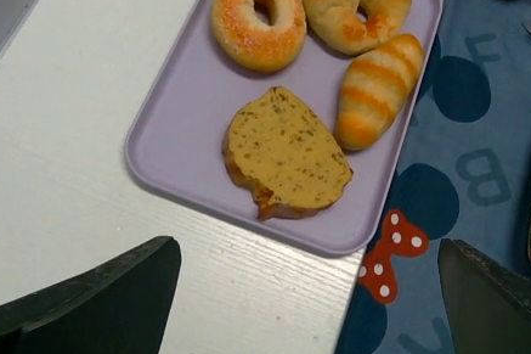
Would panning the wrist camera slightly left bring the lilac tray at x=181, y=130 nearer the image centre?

yes

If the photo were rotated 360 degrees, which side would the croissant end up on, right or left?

right

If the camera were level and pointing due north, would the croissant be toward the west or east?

east

